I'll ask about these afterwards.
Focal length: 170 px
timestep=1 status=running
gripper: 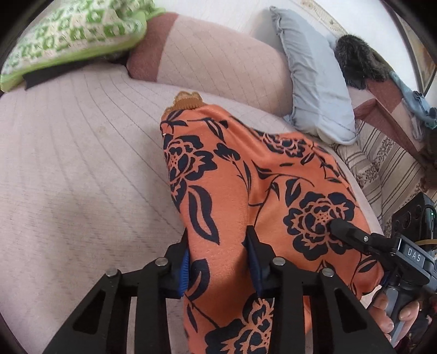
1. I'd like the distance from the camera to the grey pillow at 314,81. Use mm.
337
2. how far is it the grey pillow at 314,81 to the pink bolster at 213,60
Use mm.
282
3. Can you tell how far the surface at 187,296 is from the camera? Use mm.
83
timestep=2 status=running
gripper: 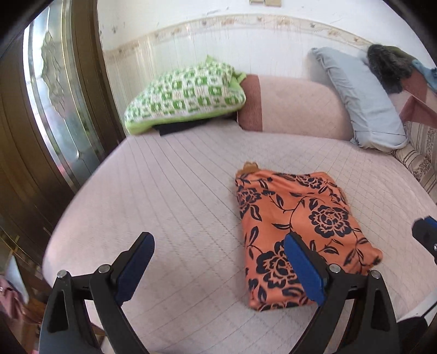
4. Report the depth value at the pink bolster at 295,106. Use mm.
556
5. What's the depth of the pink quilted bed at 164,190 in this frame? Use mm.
391
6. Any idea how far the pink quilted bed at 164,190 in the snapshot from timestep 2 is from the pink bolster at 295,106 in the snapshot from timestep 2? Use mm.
571
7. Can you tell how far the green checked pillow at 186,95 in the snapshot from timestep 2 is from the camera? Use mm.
505
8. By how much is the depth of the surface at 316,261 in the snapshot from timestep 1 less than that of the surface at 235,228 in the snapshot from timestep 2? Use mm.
174
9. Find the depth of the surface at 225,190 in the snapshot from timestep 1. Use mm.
115
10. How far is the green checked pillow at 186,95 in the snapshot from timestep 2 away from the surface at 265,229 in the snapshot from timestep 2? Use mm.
499
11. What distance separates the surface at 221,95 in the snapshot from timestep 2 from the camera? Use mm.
477
